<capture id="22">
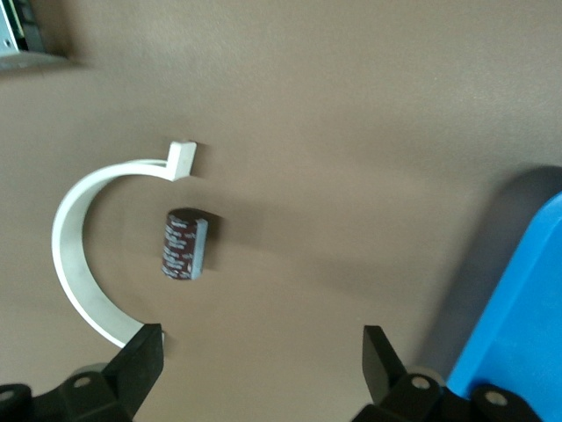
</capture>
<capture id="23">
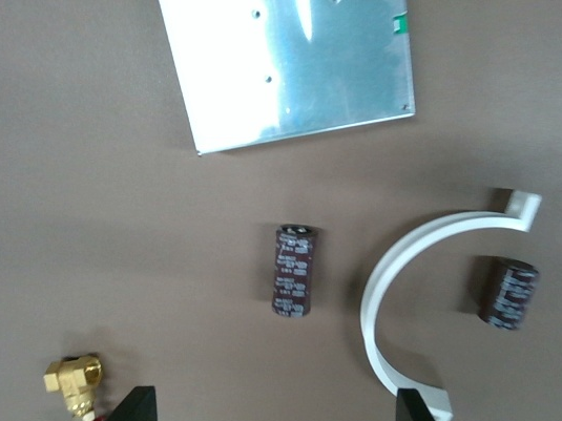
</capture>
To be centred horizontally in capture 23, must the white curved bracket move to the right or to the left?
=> left
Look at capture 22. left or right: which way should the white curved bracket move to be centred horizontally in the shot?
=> right
